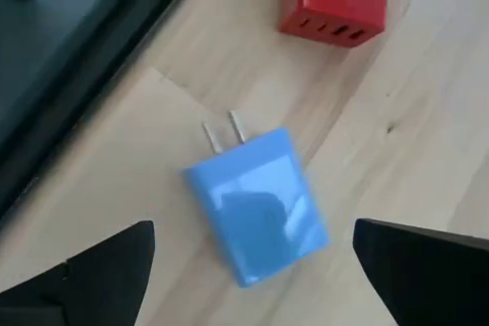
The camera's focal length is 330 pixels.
1. Suppose a hand presses on the camera-view left side of the red block at (342, 23) and shoves it sideways; will the red block at (342, 23) go away from the gripper or toward the gripper?
away from the gripper
2. After rotating the image 180 degrees, would the red block at (342, 23) be shown lower than the blue block at (248, 182)?
yes
3. If the image were flipped left-to-right, on which side of the red block at (342, 23) would the blue block at (248, 182) be, right or left?
right
